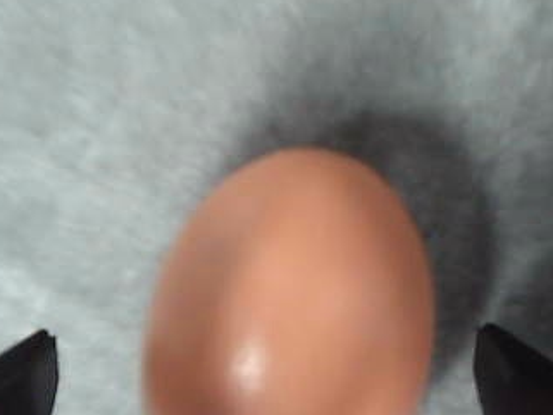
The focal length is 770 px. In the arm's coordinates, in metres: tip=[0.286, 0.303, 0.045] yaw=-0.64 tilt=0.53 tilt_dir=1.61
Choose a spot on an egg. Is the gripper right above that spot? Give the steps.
Egg: at (292, 331)
Where the gripper would land: (271, 352)
Offset right in the picture ≈ 0.009 m
Offset up in the picture ≈ 0.007 m
Picture right, in the arm's axes = (cos(yaw), sin(yaw)) = (cos(-0.64), sin(-0.64)) = (0.802, -0.597)
Picture up, in the arm's axes = (-sin(yaw), cos(yaw)) = (0.597, 0.802)
Move = offset right × picture right + offset up × picture up = 0.009 × (0.802, -0.597) + 0.007 × (0.597, 0.802) = (0.011, 0.000) m
Goal = tip + move = (0.286, 0.303) + (0.011, 0.000) = (0.297, 0.303) m
Distance to move = √(0.011² + 0.000²) = 0.011 m
Lined up (within 0.02 m)? 0.011 < 0.02, so yes
